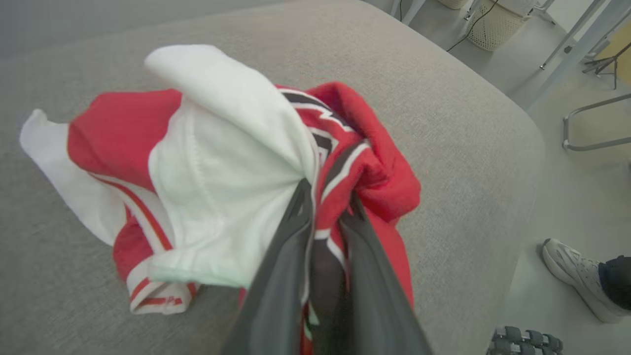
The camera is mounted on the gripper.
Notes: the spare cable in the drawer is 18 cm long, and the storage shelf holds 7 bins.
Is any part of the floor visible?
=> Yes, on the right side.
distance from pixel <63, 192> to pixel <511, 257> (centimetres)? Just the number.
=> 38.2
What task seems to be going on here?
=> A gripper seems to be handling a crumpled piece of clothing, perhaps to fold or move it.
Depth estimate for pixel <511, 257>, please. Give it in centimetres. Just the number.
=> 24.4
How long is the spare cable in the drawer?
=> 18 cm
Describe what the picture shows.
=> A crumpled red and white garment with dark trim lies on a grey surface at a gripper's dark fingers, with a floor, metal legs and someone's shoe visible to the right.
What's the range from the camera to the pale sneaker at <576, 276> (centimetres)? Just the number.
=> 68.5
